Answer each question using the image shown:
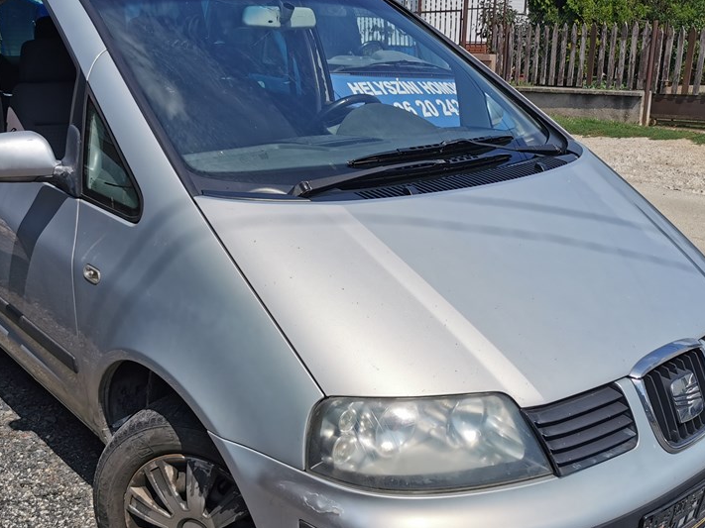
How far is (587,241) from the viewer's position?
234cm

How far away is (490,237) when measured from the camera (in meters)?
2.22

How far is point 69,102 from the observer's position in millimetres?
2828

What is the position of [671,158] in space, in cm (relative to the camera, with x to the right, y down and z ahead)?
(383, -127, 961)

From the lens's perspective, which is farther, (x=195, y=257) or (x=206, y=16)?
(x=206, y=16)

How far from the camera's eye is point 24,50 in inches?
128

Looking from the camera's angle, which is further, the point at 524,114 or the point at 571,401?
the point at 524,114

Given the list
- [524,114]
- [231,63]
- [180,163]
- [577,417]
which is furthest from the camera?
[524,114]

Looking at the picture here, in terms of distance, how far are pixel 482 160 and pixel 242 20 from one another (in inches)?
39.3

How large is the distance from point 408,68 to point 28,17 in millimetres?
1531

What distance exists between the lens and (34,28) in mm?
3126

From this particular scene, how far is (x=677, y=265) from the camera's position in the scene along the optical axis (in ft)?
7.97

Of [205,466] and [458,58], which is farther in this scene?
[458,58]

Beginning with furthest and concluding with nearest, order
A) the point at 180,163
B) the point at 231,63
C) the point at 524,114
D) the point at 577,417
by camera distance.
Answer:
the point at 524,114 > the point at 231,63 > the point at 180,163 > the point at 577,417

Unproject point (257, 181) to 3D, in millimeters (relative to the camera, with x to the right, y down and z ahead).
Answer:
(-269, -232, 2246)

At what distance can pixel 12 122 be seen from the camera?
10.6 feet

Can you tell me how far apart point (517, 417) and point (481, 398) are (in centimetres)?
9

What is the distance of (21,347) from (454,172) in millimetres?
1726

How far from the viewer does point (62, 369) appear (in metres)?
2.64

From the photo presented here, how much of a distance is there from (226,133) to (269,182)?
10.1 inches

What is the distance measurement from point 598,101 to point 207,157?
11.2 meters

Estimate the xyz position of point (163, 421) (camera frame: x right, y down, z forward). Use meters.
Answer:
(-0.51, 0.43, 2.13)

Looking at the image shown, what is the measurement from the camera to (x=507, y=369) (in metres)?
1.85
